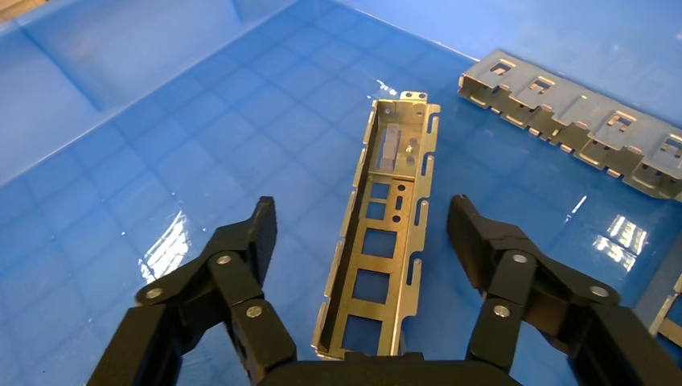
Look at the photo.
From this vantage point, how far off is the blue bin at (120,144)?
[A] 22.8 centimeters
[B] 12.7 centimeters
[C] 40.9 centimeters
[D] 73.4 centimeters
[A]
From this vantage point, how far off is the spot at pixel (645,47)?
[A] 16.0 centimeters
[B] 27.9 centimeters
[A]
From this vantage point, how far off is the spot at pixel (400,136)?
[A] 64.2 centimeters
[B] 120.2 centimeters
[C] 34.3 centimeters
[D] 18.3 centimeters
[D]
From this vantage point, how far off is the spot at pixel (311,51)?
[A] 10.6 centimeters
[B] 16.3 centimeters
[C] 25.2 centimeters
[C]
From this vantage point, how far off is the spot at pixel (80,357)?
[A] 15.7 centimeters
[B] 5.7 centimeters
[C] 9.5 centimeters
[A]
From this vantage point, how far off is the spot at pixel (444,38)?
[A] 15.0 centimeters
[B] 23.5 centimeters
[B]
